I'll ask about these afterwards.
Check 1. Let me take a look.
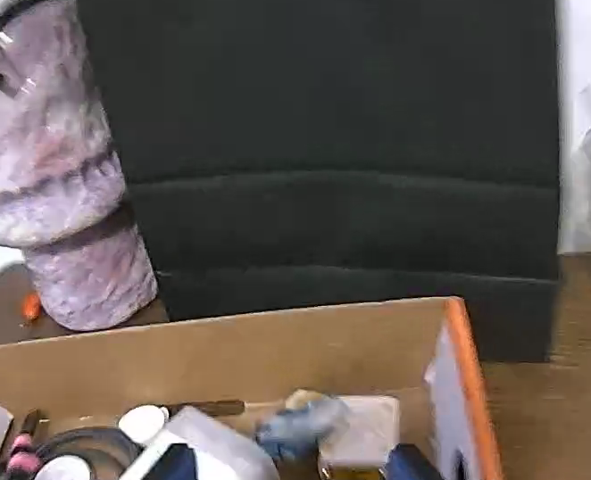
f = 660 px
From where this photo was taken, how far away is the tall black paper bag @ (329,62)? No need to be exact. 13 in.
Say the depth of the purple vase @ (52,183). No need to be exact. 16 in.
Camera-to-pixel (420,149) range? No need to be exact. 13 in.
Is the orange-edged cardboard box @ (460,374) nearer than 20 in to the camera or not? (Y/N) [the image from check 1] Y.
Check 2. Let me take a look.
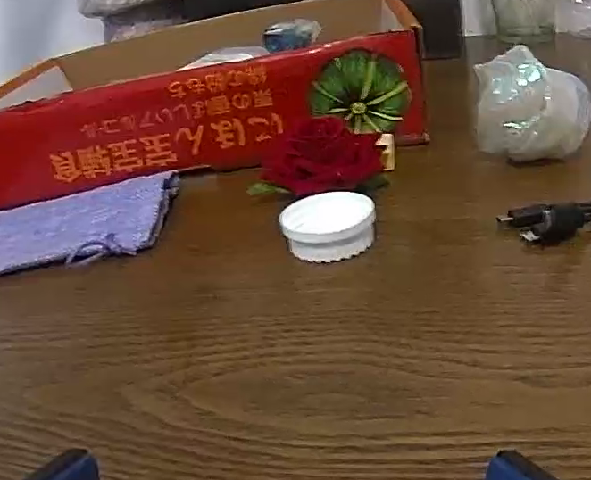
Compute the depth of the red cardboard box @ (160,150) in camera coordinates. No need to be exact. 16 in.
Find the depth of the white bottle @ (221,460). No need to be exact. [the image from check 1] 12 in.
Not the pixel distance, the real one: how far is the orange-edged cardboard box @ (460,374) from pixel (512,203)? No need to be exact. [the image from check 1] 4 in.
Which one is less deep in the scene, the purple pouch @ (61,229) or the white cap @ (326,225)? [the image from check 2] The white cap.
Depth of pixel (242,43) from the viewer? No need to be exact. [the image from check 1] 13 in.
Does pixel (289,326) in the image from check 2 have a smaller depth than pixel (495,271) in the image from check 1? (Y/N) Y.
